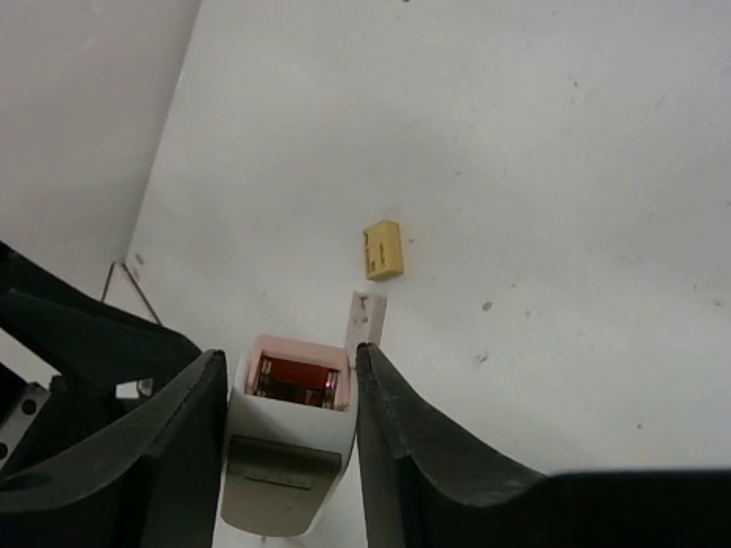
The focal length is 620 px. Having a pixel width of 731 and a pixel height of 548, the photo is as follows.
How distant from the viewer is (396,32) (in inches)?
16.01

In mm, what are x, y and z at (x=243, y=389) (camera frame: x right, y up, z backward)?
(-26, -25, -132)

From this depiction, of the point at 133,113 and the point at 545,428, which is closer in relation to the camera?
the point at 545,428

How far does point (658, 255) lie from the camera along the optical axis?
25.8 centimetres

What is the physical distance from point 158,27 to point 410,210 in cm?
47.8

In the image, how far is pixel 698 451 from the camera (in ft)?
0.78

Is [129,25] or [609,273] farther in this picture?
[129,25]

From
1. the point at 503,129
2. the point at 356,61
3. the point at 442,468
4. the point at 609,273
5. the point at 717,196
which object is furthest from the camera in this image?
the point at 356,61

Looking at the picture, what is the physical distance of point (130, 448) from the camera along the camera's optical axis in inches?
3.28

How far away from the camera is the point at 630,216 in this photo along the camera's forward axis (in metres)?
0.27

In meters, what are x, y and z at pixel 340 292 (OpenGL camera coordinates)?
(-0.017, -0.012, -0.413)

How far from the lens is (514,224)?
1.033ft

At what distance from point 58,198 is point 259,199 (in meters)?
0.34

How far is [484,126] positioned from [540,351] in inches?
4.92

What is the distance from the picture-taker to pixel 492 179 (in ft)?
1.08

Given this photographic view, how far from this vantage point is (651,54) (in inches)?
10.73

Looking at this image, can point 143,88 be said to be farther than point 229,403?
Yes

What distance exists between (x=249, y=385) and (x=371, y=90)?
324 mm

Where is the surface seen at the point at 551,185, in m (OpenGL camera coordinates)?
(0.088, 0.042, -0.301)

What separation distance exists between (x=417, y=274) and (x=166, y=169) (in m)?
0.43

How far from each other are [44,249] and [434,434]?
0.75 m

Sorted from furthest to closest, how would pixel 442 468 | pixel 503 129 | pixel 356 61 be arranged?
1. pixel 356 61
2. pixel 503 129
3. pixel 442 468

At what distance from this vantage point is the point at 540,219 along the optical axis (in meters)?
0.30
